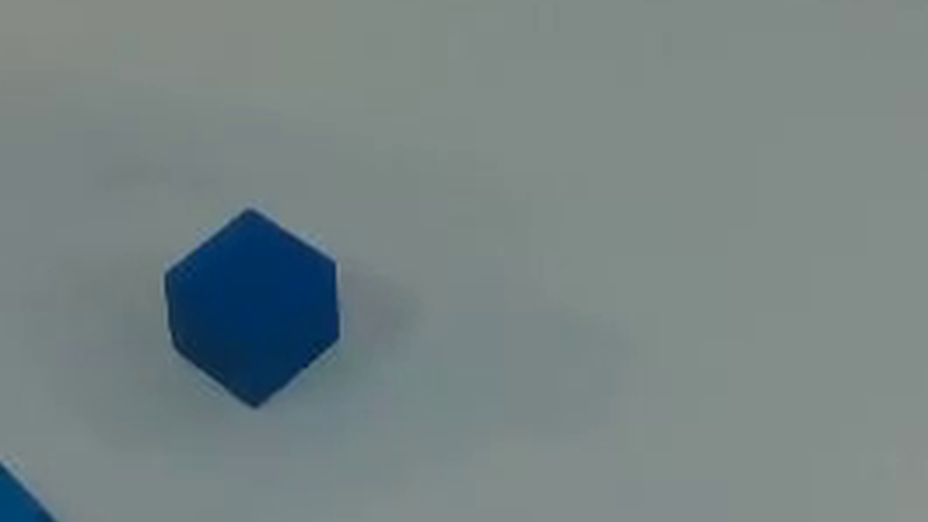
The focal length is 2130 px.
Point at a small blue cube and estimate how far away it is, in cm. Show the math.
Location: (250, 296)
Opposite edges: (190, 358), (318, 250)
Span in pixels = sqrt((318 - 190)^2 + (358 - 250)^2) = 167 px
Actual span ≈ 4.0 cm
Depth = focal length * actual span / span in pixels = 2130 * 4.0 / 167 = 51.0 cm
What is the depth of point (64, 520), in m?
0.476
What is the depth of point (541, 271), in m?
0.527
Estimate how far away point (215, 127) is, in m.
0.559
